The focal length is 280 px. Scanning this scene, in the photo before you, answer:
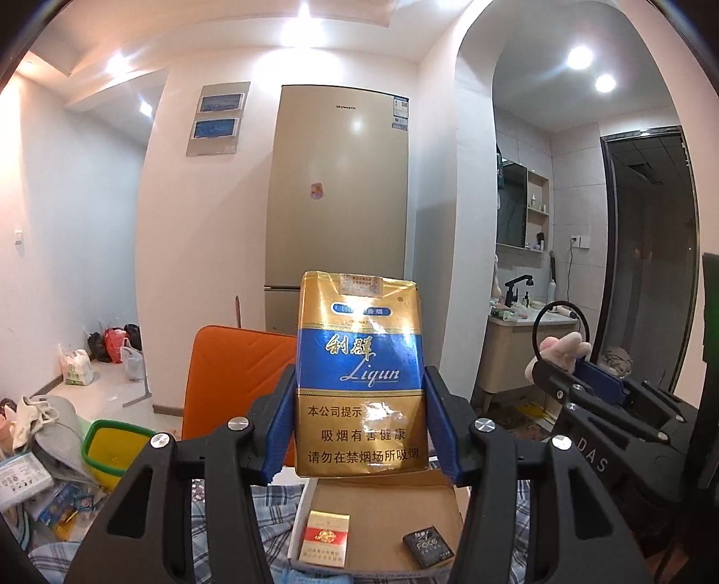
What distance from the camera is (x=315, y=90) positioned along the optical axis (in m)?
0.832

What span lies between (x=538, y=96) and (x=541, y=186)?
707mm

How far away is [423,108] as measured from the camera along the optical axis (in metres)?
1.327

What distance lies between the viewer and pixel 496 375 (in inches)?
51.57

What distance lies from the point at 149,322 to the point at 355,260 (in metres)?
1.331

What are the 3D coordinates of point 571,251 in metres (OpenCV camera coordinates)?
(1.571, -0.358, 1.565)

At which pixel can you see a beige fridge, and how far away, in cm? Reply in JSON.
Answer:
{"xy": [339, 189], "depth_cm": 92.9}

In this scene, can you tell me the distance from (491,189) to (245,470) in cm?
136.9

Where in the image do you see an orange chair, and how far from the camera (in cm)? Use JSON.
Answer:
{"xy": [237, 382], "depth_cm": 59.1}

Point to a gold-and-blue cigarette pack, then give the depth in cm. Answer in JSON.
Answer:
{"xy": [359, 373], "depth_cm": 10.3}

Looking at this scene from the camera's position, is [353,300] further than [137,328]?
No

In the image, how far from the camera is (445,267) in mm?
1208

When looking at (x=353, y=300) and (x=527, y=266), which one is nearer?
(x=353, y=300)

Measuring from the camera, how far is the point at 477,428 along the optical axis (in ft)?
0.230

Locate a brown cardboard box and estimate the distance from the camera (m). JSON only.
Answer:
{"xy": [382, 507], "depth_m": 0.327}

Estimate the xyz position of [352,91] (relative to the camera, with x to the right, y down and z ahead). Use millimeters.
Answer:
(-23, -819, 859)

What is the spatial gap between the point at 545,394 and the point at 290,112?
243.2 cm

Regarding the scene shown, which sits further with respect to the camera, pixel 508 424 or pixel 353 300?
pixel 508 424

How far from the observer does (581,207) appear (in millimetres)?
1438

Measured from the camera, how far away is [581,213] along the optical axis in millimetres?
1441

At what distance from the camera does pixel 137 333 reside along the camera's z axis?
2.104 m
